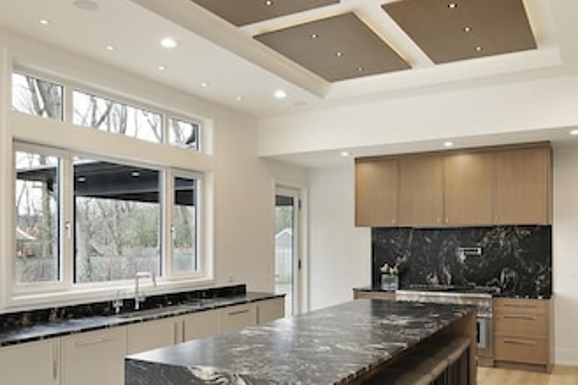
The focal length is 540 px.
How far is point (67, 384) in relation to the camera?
3.61m

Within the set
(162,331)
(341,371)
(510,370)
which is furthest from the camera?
(510,370)

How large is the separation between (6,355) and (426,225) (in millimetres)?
4644

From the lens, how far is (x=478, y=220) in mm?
6034

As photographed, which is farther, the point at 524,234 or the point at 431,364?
the point at 524,234

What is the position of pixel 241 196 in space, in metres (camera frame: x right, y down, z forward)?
(-0.55, 0.06, 6.37)

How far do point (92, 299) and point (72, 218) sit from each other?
69 centimetres

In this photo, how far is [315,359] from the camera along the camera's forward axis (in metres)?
2.54

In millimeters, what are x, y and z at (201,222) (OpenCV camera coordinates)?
(-948, 344, 5887)

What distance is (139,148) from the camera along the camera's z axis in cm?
510

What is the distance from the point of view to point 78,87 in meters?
4.66

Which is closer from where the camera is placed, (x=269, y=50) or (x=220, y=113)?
(x=269, y=50)

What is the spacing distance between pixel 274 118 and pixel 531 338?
3.81 m

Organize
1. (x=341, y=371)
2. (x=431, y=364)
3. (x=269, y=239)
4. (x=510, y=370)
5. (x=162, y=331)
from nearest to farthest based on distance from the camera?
1. (x=341, y=371)
2. (x=431, y=364)
3. (x=162, y=331)
4. (x=510, y=370)
5. (x=269, y=239)

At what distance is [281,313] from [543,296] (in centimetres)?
291

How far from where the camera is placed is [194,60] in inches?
181

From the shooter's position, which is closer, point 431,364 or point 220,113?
point 431,364

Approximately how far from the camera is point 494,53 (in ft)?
15.0

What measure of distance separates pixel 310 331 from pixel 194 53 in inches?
96.2

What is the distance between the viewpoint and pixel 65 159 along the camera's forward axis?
14.8ft

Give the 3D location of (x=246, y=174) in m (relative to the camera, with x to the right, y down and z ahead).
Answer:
(-0.49, -0.19, 6.48)

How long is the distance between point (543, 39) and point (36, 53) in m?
3.94

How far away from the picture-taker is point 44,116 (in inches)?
170
